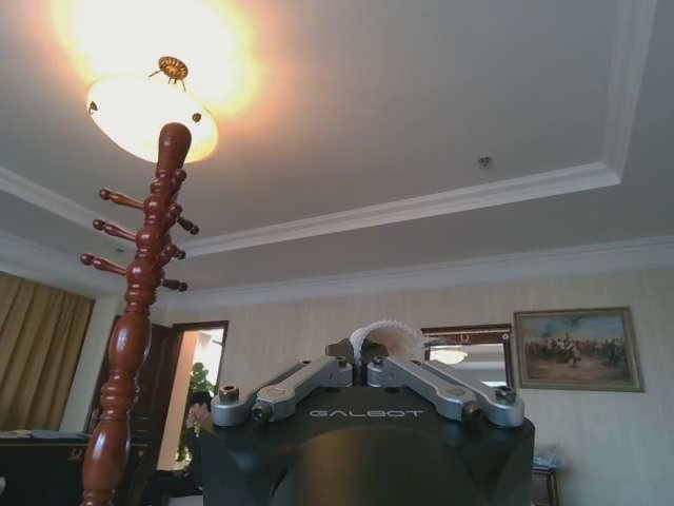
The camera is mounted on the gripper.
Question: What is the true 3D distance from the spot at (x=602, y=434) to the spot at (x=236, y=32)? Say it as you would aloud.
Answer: Three hundred forty-two centimetres

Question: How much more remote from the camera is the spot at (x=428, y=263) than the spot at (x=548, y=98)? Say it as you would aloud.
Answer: One hundred seventy-nine centimetres

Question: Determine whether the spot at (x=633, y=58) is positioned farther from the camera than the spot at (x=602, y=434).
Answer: No

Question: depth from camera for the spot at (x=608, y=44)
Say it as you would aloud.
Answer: One hundred seventy-eight centimetres

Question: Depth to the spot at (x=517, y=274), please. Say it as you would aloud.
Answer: Three hundred fifty-six centimetres

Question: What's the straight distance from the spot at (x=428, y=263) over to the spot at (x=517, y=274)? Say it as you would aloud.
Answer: Seventy-eight centimetres

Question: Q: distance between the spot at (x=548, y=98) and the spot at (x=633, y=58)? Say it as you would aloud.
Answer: Thirty-nine centimetres

